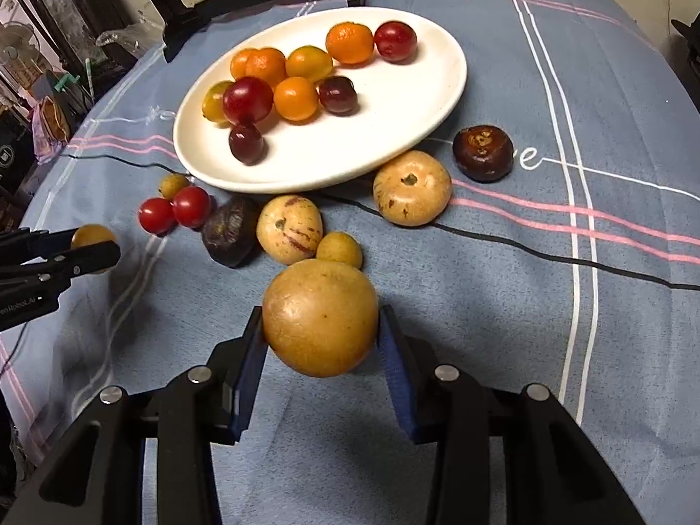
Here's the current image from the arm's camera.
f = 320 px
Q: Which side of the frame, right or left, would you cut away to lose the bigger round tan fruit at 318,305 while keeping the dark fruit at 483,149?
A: Left
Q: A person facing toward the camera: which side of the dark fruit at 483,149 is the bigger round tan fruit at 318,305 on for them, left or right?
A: Right
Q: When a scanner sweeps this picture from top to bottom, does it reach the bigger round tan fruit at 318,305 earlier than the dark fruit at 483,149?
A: No
